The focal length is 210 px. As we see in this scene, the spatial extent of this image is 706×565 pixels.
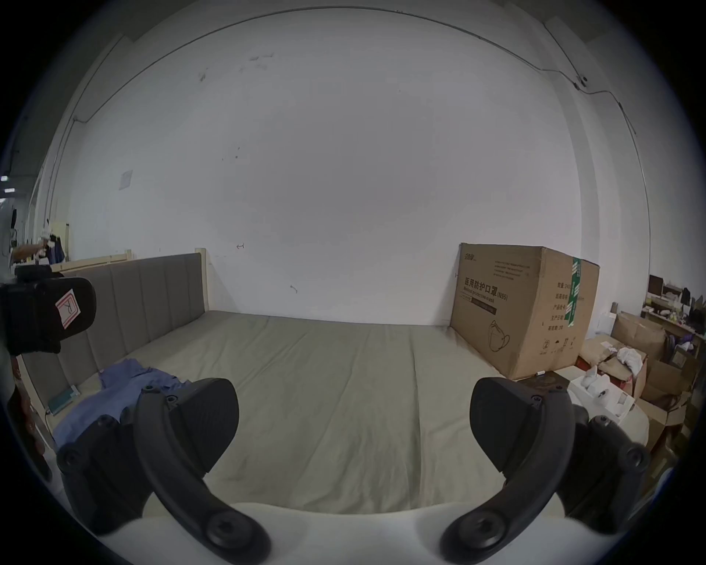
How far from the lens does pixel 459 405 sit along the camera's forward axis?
1.595 ft

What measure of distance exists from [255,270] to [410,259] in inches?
34.07

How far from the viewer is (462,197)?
103.0 cm

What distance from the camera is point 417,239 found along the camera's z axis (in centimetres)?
107.9

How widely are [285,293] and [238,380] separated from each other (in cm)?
63.5

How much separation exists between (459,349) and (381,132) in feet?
3.917

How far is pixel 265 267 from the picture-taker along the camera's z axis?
1.094 m

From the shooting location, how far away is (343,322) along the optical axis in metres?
1.132

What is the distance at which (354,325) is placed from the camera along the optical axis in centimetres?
109.2

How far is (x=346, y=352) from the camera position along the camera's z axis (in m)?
0.793

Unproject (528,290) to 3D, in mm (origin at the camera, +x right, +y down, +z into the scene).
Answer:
(619, 25, 566)

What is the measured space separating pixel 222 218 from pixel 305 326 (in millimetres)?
797

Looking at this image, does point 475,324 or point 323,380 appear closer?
point 323,380

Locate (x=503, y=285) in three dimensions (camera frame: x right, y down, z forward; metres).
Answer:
(0.619, 0.009, 0.712)

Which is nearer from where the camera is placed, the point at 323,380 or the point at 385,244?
the point at 323,380

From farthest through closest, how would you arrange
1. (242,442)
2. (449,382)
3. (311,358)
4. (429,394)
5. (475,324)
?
(475,324), (311,358), (449,382), (429,394), (242,442)

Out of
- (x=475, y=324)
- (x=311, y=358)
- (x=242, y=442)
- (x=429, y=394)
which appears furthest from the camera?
(x=475, y=324)

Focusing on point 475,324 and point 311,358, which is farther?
point 475,324

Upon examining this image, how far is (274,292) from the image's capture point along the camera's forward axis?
1.118 m

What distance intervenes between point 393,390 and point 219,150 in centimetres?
154.4

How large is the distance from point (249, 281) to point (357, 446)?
1020mm

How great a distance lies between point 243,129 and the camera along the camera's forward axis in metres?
0.936

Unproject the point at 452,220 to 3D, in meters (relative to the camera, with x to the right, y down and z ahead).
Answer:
(0.563, -0.354, 1.058)
